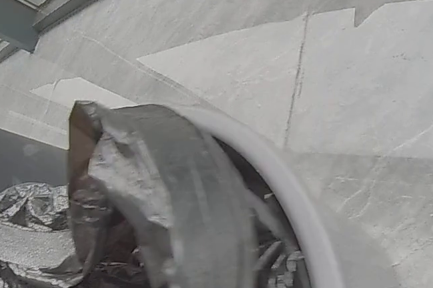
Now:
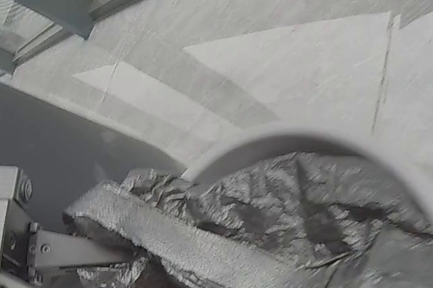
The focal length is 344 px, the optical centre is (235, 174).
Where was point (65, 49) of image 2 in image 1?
[14, 63]
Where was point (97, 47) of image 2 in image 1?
[42, 59]
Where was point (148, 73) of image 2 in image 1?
[86, 82]
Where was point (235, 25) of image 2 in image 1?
[164, 29]
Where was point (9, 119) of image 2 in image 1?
out of view
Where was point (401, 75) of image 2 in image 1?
[315, 66]
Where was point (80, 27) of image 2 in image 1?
[25, 41]
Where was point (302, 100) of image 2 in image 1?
[223, 99]
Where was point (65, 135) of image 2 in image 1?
out of view
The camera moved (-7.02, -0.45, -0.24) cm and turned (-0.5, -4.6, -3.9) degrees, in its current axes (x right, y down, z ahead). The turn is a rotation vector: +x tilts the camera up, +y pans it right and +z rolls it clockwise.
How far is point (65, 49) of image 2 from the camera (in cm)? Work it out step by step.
In image 1: (14, 63)
Lens distortion: too large to triangulate
Depth ≈ 141.5 cm
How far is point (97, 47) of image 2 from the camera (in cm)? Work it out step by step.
In image 1: (42, 59)
Lens distortion: too large to triangulate
Depth ≈ 113.1 cm
